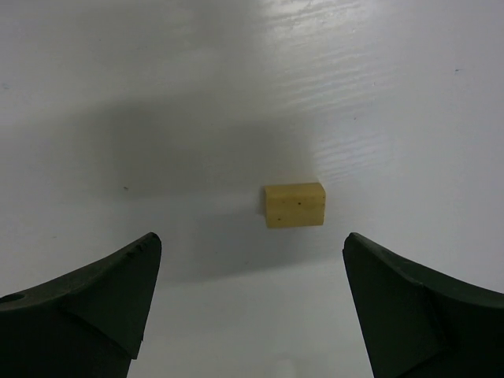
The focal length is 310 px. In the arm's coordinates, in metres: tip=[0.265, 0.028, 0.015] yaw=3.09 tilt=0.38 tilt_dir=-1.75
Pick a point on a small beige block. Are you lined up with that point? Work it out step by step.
Small beige block: pixel (296, 205)
Spot straight below the gripper: (249, 208)
Error right in the picture ~ 0.025 m
Error up in the picture ~ 0.007 m
Picture right, in the arm's axes = (cos(yaw), sin(yaw)) = (cos(3.09), sin(3.09)) = (-0.999, 0.052)
Picture up, in the arm's axes = (-sin(yaw), cos(yaw)) = (-0.052, -0.999)
Move = error right * picture right + error up * picture up = 0.025 * (-0.999, 0.052) + 0.007 * (-0.052, -0.999) = (-0.025, -0.006) m
Target = tip + move = (0.265, 0.028) + (-0.025, -0.006) = (0.240, 0.022) m
Distance to move = sqrt((-0.025)**2 + (-0.006)**2) = 0.026 m
Lined up (within 0.02 m)? 0.026 >= 0.02, so no
